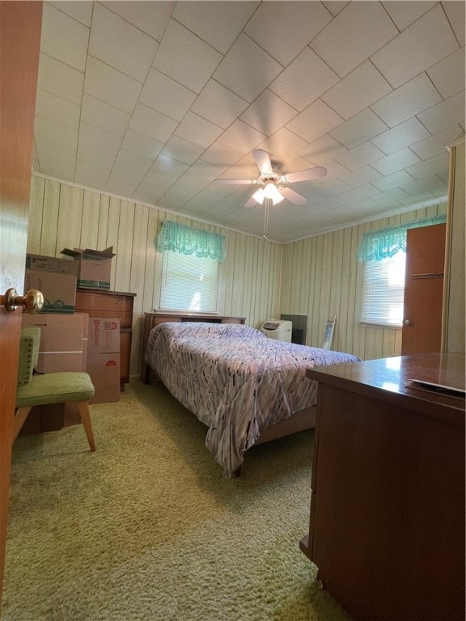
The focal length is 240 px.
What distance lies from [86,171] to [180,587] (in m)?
3.35

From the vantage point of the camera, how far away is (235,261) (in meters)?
4.18

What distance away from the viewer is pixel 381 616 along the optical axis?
2.14 feet

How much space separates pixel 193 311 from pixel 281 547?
302 centimetres

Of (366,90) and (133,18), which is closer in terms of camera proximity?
(133,18)

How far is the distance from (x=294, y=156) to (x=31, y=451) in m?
3.02

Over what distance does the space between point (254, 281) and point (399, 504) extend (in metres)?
3.93

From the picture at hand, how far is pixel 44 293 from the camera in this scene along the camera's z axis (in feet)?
7.18

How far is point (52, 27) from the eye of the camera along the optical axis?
1.30 metres

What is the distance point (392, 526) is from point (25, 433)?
223cm

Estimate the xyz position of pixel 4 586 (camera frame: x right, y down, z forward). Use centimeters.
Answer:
(-79, 95, 84)

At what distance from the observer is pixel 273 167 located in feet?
7.73

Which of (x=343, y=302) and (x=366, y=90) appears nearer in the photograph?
(x=366, y=90)

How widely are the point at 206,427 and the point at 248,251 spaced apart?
3.07 meters

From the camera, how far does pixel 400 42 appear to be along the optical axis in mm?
1281

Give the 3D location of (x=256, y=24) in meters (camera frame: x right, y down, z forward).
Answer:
(0.12, -1.44, 1.23)

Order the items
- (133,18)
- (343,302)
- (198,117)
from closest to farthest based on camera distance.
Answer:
1. (133,18)
2. (198,117)
3. (343,302)

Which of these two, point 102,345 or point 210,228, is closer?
point 102,345

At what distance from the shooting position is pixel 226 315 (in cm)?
410

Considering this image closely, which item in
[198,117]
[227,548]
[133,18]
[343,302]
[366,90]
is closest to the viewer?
[227,548]

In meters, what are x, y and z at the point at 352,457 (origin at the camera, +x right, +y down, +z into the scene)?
(0.35, 0.43, 0.72)

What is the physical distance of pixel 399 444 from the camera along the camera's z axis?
0.61 meters

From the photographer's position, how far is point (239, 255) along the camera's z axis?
4.21 metres
